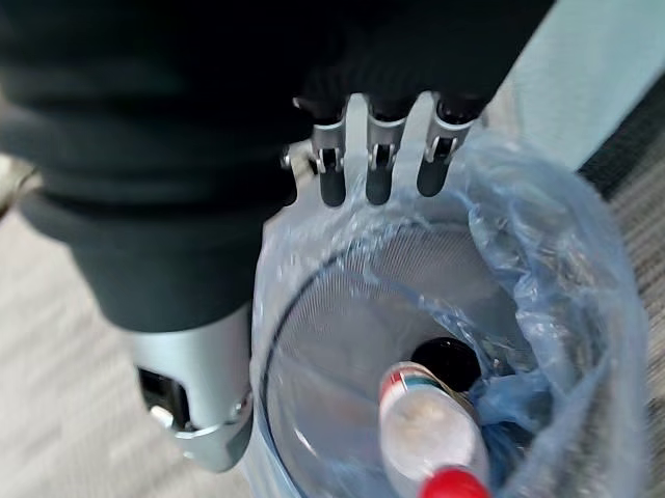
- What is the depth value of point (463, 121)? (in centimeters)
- Point (463, 121) is at a depth of 12.0 cm.
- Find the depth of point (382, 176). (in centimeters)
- The z-distance from the camera to point (382, 176) is 18.2 cm.
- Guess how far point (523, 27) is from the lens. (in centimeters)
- Point (523, 27) lies at roughly 5.6 cm from the camera.
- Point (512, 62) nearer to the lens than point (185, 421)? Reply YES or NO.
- YES
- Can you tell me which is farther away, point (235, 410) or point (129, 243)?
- As for point (235, 410) and point (129, 243), the farther away is point (235, 410).
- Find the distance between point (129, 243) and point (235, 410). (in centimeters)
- The estimated distance from point (235, 410) to point (129, 243) is 6.5 cm.
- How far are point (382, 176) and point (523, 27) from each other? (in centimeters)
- A straight line from point (382, 176) to point (523, 27) would be 12.5 cm long.
